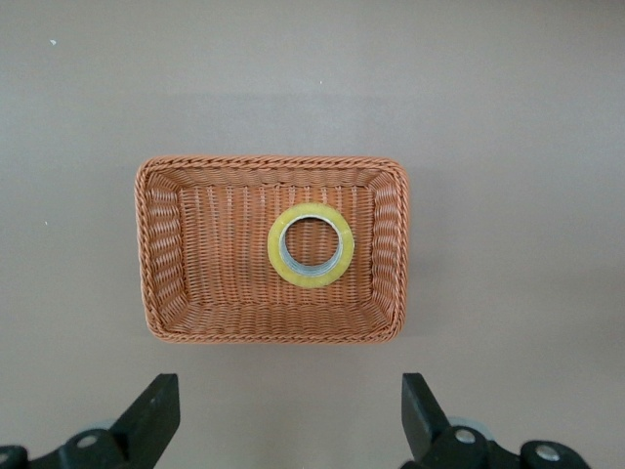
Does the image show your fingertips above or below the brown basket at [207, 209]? below
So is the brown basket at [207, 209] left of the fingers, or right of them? left
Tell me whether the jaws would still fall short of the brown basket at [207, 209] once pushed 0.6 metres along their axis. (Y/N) N
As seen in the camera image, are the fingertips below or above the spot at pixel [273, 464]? above
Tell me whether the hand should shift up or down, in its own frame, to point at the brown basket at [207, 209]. up
